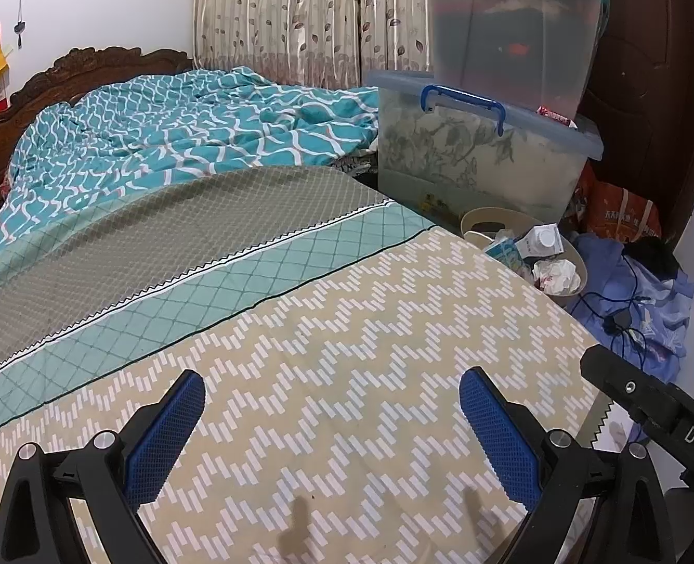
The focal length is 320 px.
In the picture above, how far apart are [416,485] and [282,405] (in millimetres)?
109

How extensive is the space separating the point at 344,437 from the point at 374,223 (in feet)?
0.932

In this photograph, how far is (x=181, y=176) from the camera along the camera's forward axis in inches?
19.92

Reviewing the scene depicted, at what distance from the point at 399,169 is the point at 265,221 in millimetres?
349

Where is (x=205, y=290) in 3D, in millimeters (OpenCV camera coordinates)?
(-143, 8, 301)

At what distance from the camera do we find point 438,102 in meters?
0.472

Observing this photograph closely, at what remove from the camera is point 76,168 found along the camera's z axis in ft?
2.382

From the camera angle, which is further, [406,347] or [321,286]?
[321,286]

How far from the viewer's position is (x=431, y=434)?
0.200 m

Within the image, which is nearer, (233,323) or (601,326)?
(233,323)

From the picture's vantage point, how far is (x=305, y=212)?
434mm

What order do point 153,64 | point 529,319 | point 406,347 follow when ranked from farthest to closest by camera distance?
point 153,64, point 529,319, point 406,347

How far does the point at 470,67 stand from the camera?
1.549ft

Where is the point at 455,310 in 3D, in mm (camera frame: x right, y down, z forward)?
(105, 27, 295)

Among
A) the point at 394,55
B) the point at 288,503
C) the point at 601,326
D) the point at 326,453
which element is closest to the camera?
the point at 288,503

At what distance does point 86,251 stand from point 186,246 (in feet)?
0.601

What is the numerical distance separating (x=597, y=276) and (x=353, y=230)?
66.1 cm

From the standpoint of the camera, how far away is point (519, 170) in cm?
46.1

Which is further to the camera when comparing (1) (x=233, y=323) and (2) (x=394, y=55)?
(2) (x=394, y=55)

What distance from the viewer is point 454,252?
0.365 m

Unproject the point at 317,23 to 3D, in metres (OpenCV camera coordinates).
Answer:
(-0.127, -1.237, 1.155)

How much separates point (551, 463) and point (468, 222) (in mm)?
469

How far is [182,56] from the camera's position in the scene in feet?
5.532
